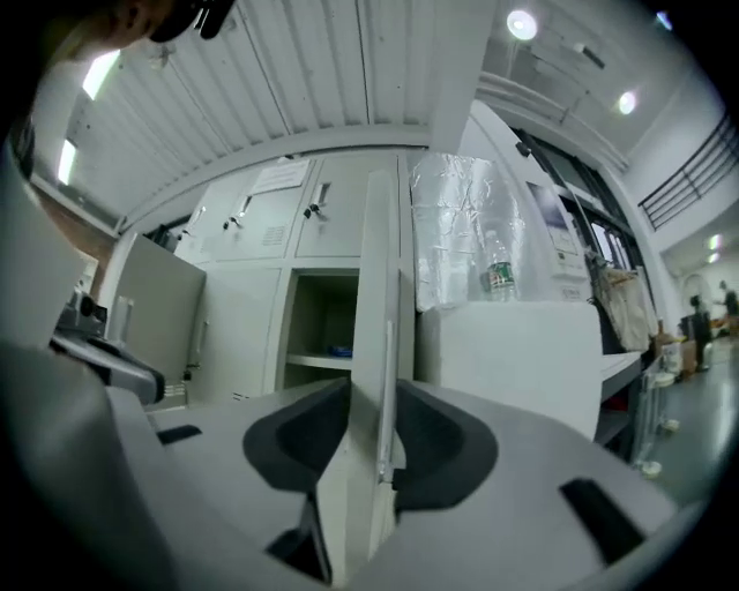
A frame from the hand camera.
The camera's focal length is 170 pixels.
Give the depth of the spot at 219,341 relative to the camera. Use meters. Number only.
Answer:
0.356
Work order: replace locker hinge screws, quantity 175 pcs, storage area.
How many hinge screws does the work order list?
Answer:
175 pcs
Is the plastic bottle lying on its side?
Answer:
No, the bottle is standing upright.
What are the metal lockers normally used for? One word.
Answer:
Storage
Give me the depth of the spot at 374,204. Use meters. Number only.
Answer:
0.133
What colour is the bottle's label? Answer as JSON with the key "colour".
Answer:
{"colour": "green"}
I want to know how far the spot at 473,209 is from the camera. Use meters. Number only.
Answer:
0.496
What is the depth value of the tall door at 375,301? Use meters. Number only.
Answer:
0.115
